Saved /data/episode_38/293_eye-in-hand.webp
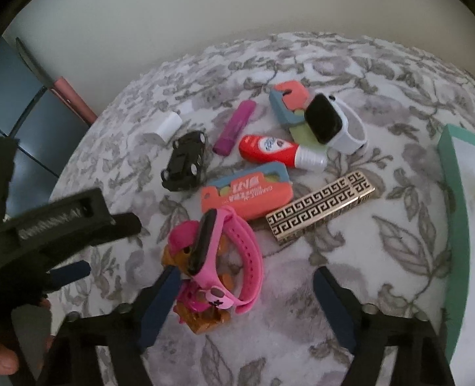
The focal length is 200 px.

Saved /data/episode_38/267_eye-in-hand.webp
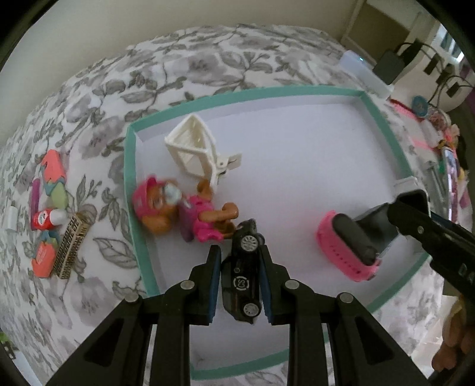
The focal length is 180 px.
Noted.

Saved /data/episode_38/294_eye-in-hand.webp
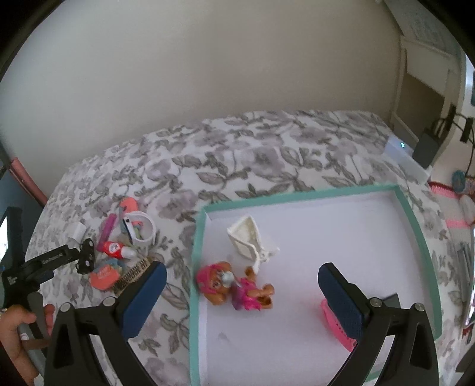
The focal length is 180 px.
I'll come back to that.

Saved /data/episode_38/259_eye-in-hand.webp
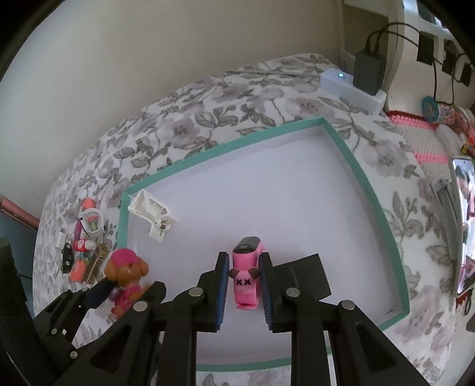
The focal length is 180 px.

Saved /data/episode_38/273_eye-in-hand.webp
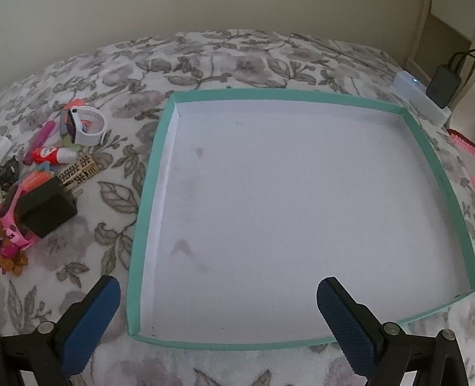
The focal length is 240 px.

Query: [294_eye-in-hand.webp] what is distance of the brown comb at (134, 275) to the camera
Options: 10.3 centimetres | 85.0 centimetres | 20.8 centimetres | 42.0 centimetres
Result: 20.8 centimetres
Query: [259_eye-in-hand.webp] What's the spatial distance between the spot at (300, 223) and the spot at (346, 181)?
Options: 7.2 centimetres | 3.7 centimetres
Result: 7.2 centimetres
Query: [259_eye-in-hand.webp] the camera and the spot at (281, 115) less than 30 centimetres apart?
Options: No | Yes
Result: Yes
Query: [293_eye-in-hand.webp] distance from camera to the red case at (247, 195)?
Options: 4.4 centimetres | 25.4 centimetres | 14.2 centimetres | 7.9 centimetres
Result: 14.2 centimetres
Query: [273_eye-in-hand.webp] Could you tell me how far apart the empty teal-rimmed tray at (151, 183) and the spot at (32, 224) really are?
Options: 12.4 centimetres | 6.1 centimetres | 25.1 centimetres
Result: 12.4 centimetres
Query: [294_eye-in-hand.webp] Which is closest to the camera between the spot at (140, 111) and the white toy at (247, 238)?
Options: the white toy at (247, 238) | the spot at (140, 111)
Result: the white toy at (247, 238)
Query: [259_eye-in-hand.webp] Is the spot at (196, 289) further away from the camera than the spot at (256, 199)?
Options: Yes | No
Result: No
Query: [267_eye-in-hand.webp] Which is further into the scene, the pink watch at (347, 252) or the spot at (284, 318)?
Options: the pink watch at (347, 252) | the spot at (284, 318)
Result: the pink watch at (347, 252)
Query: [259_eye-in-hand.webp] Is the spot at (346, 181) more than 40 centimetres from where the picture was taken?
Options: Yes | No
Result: No
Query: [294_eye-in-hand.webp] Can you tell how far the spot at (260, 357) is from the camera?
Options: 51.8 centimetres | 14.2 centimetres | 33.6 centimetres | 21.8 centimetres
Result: 14.2 centimetres
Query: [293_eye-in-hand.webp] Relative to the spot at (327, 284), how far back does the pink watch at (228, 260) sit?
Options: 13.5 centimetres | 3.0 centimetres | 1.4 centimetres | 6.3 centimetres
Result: 6.3 centimetres
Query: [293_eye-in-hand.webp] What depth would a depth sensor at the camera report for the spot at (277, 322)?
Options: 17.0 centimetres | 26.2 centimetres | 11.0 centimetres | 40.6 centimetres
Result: 11.0 centimetres
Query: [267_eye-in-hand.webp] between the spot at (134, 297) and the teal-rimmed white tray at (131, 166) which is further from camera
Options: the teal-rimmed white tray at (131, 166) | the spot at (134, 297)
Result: the teal-rimmed white tray at (131, 166)
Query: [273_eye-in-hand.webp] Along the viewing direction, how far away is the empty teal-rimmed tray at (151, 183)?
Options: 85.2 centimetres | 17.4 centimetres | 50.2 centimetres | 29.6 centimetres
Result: 17.4 centimetres
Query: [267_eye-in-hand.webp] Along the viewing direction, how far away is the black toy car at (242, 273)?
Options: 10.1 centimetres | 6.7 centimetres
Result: 10.1 centimetres
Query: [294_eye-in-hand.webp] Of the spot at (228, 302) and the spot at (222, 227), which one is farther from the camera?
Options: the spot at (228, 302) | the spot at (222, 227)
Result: the spot at (222, 227)
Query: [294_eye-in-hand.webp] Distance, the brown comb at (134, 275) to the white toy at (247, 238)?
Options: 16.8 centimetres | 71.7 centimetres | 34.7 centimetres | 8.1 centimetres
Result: 16.8 centimetres
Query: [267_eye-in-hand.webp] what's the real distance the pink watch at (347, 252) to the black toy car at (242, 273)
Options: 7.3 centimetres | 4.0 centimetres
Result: 7.3 centimetres
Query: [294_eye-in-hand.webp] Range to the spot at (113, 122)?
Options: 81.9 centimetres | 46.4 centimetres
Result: 46.4 centimetres
